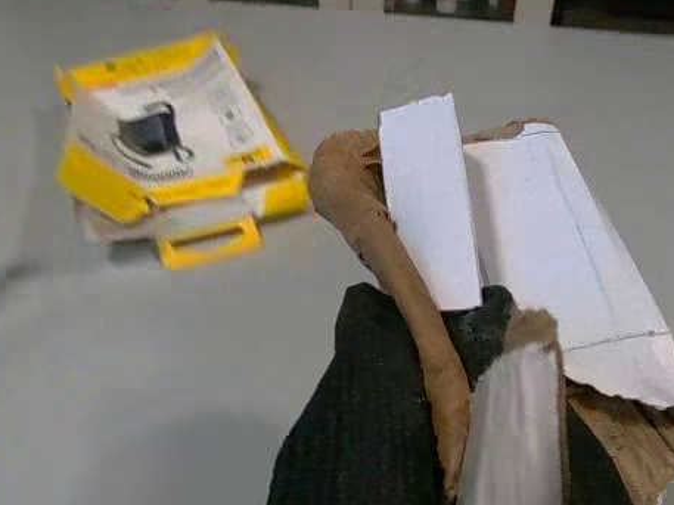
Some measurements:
depth order the surface at (254, 278) vs the surface at (117, 402) - farther	surface at (254, 278)
further back: the surface at (71, 461) or the surface at (421, 161)	surface at (71, 461)
yellow carton (x, y)	(170, 145)
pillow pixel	not in frame
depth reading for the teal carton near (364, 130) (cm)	not in this picture
